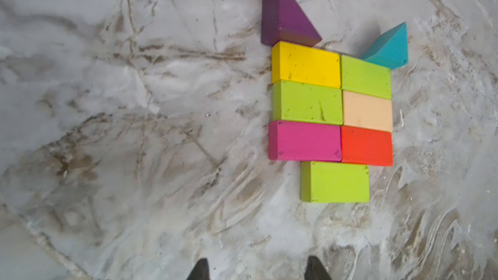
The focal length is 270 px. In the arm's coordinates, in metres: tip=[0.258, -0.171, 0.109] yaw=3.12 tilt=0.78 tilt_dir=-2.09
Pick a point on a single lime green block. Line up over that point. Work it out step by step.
Single lime green block: at (335, 181)
Where the gripper would land: (194, 226)
Offset right in the image ≈ 0.108 m
Offset up in the image ≈ 0.026 m
Image right, in the arm's axes = (cos(yaw), sin(yaw)) = (cos(3.12), sin(3.12)) = (-1.000, 0.022)
Image up, in the arm's axes = (-sin(yaw), cos(yaw)) = (-0.022, -1.000)
Move = offset right × image right + offset up × image up = 0.108 × (-1.000, 0.022) + 0.026 × (-0.022, -1.000) = (-0.109, -0.024) m
New position = tip + move = (0.258, -0.171) + (-0.109, -0.024) = (0.149, -0.195) m
Distance to move = √((-0.109)² + (-0.024)²) = 0.112 m
Lined up already (within 0.02 m)? 0.112 ≥ 0.02, so no
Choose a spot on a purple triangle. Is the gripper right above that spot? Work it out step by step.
Purple triangle: at (283, 13)
Where the gripper would land: (194, 226)
Offset right in the image ≈ 0.053 m
Offset up in the image ≈ 0.142 m
Image right, in the arm's axes = (cos(yaw), sin(yaw)) = (cos(3.12), sin(3.12)) = (-1.000, 0.022)
Image up, in the arm's axes = (-sin(yaw), cos(yaw)) = (-0.022, -1.000)
Move = offset right × image right + offset up × image up = 0.053 × (-1.000, 0.022) + 0.142 × (-0.022, -1.000) = (-0.056, -0.141) m
New position = tip + move = (0.258, -0.171) + (-0.056, -0.141) = (0.202, -0.312) m
Distance to move = √((-0.056)² + (-0.141)²) = 0.152 m
Lined up (within 0.02 m)? 0.152 ≥ 0.02, so no
